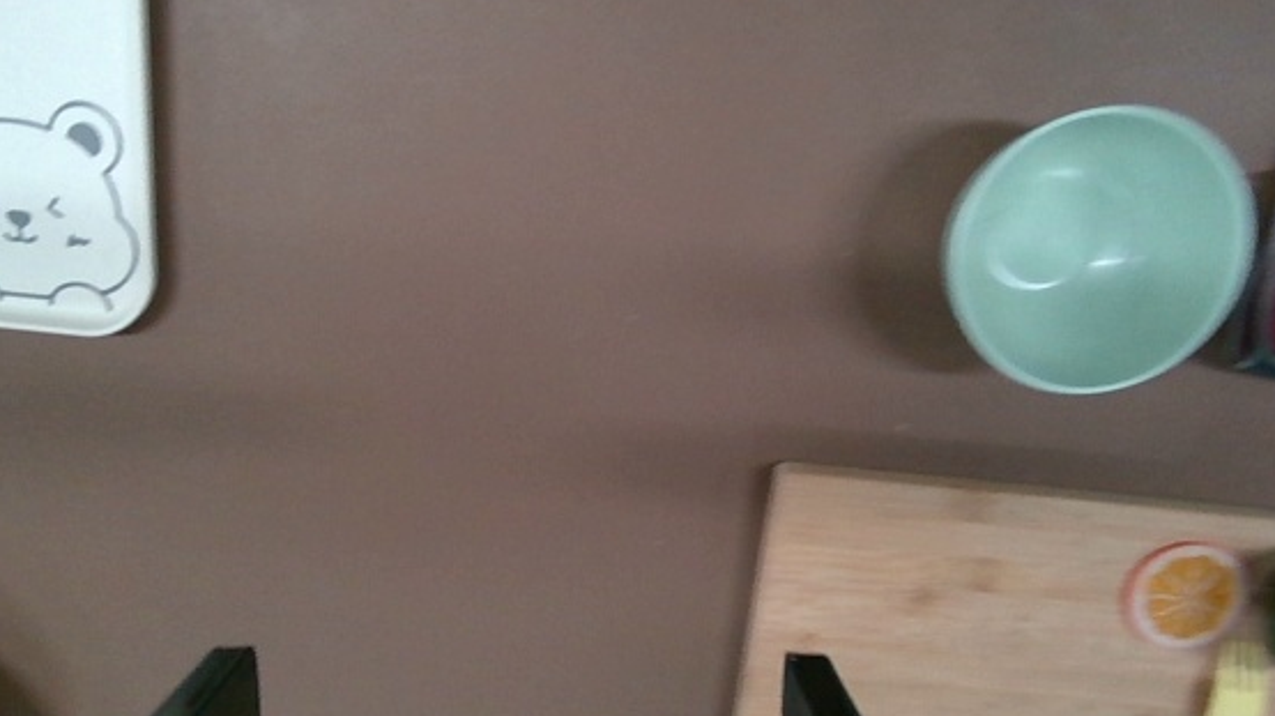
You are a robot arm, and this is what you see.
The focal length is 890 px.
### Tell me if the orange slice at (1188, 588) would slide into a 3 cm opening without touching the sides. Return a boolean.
False

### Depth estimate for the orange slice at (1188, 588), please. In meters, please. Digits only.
0.442

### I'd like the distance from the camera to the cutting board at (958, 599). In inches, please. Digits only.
17.9

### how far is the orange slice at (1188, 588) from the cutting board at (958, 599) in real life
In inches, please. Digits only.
4.4

